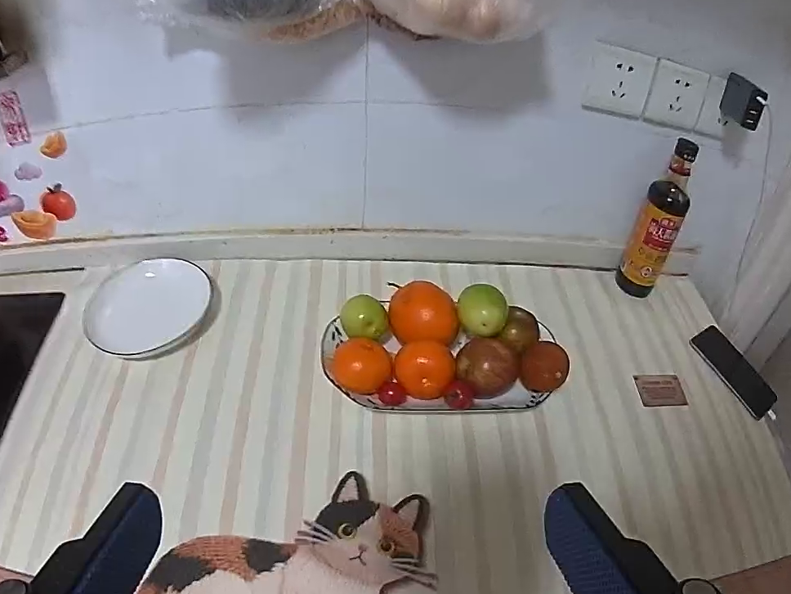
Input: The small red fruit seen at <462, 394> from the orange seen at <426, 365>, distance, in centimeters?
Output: Roughly 4.6 cm.
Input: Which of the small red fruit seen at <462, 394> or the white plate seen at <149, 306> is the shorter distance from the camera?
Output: The small red fruit, it seems.
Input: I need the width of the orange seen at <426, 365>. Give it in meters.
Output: About 0.060 m across.
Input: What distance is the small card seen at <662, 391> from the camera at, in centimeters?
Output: That's 54.0 cm.
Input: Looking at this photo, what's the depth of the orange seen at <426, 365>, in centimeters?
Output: Looks like 49.4 cm.
